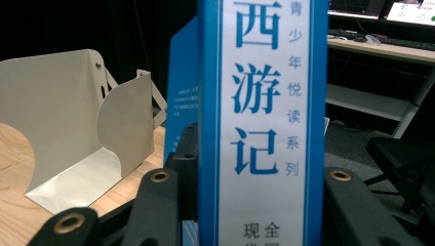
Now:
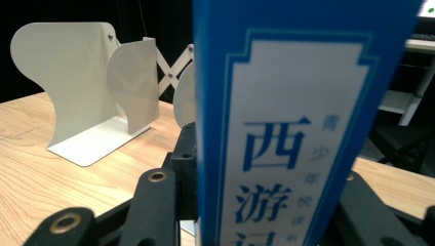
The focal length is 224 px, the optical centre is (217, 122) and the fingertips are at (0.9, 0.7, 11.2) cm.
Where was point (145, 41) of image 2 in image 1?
[141, 77]
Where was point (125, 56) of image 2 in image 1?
[121, 94]
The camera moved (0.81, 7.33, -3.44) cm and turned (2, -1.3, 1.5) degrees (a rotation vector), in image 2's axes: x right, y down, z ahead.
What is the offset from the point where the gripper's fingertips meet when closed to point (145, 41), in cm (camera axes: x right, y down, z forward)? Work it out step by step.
Same point in image 1: (141, 77)
Lens distortion: small
Without the rotation = (141, 77) rotated by (-2, 1.3, -1.5) degrees = (146, 87)
Shift in y = 87 - 41 = 46 px
Pixels from centre = 87 - 122 = -35 px
Depth = (focal length * move down - pixels from centre * move ahead) / shift = (224 * 7.33 - (-35) * (-3.44)) / 46 = (1641.92 - 120.4) / 46 = 1521.52 / 46 = 33.1 cm
Right of the camera ≈ -10.7 cm
Down from the camera ≈ -12.1 cm
Offset = (right, down, depth) - fingertips = (-10.7, -12.1, 33.1) - (0.9, 0.7, 11.2) = (-11.6, -12.8, 21.9) cm
Would closing now pinch that exact spot? no
